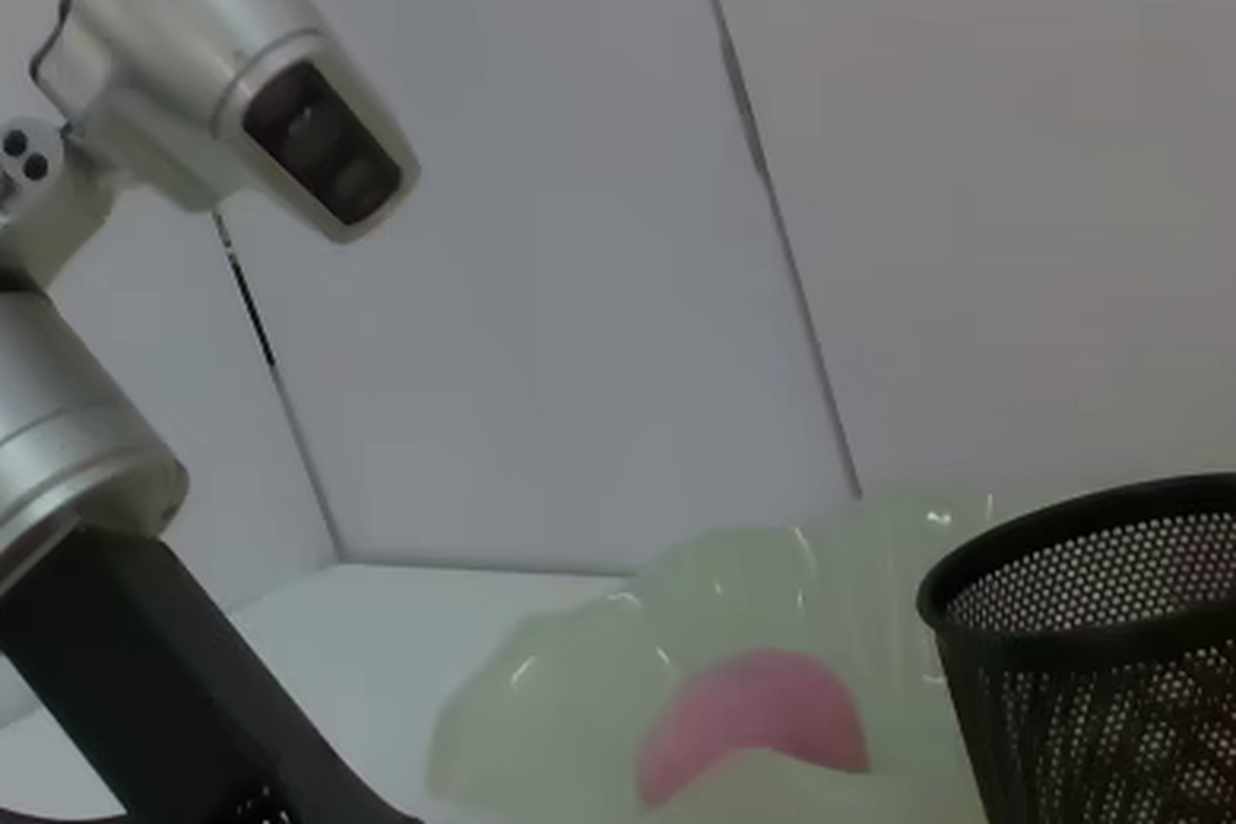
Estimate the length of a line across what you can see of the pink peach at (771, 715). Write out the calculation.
Actual size ≈ 6.0 cm
Edges: (648, 737), (854, 702)
Size in pixels = √((854 - 648)² + (737 - 702)²) = 209 px
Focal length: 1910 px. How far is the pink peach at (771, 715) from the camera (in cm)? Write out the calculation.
Depth = focal length · actual size / size in pixels = 1910 · 6.0 / 209 = 54.8 cm
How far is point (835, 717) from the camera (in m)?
0.557
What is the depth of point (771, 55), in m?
0.664
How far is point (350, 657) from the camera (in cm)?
90.1
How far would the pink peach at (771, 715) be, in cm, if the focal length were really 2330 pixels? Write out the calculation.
Depth = focal length · actual size / size in pixels = 2330 · 6.0 / 209 = 66.9 cm
